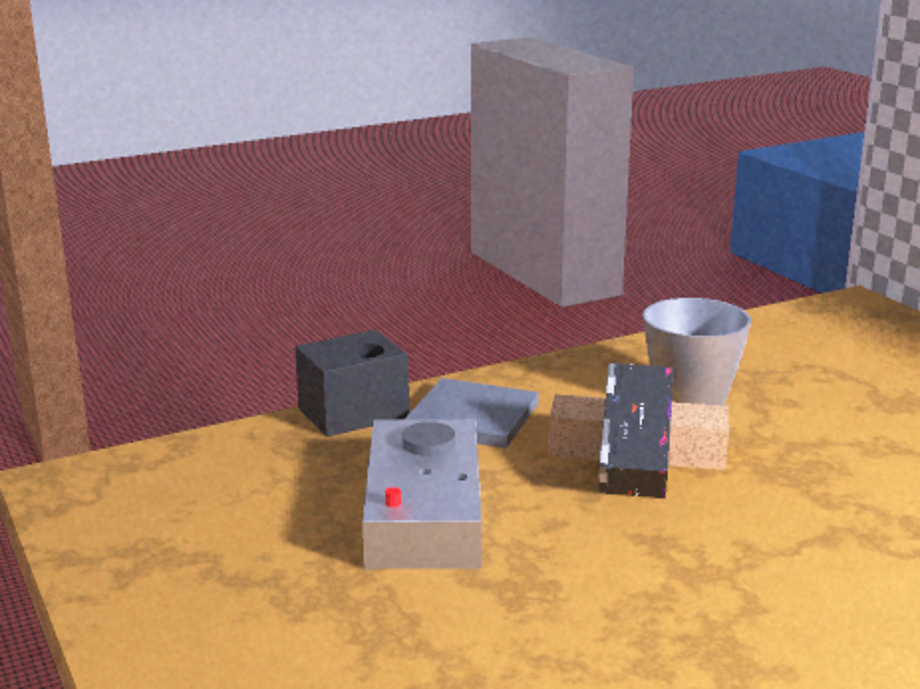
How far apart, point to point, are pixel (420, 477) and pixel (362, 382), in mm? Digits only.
145

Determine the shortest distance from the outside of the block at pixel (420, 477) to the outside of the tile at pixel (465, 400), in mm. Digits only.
27

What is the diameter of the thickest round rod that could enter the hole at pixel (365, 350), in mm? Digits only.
28

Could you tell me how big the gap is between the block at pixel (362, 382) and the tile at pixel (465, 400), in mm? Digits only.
5

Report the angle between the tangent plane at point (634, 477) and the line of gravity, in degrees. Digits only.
31

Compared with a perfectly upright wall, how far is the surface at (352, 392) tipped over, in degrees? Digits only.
0

